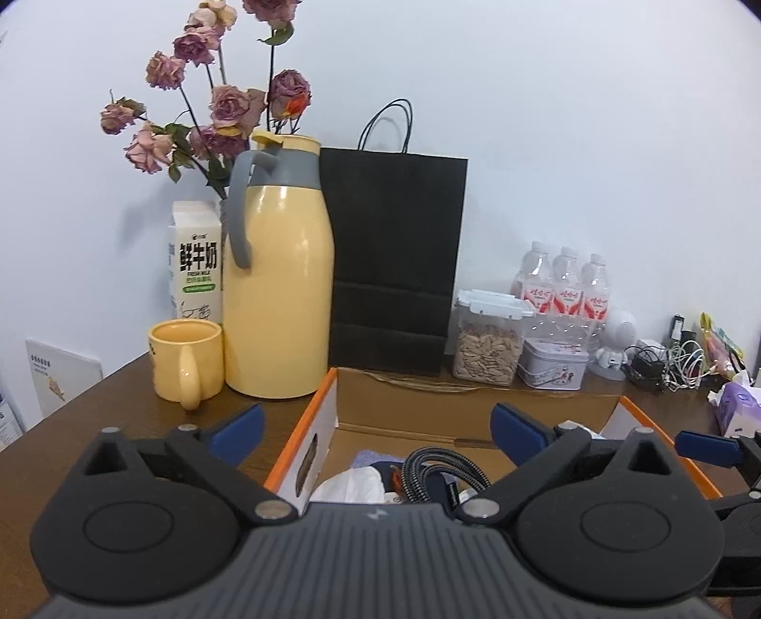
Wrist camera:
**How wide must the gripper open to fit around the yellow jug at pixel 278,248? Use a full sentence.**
Edge to edge, the yellow jug at pixel 278,248 spans 5.1 inches.

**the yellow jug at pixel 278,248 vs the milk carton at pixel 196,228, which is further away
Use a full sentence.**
Comparing the milk carton at pixel 196,228 and the yellow jug at pixel 278,248, the more distant object is the milk carton.

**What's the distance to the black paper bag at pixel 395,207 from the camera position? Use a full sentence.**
The range from the camera to the black paper bag at pixel 395,207 is 19.2 inches.

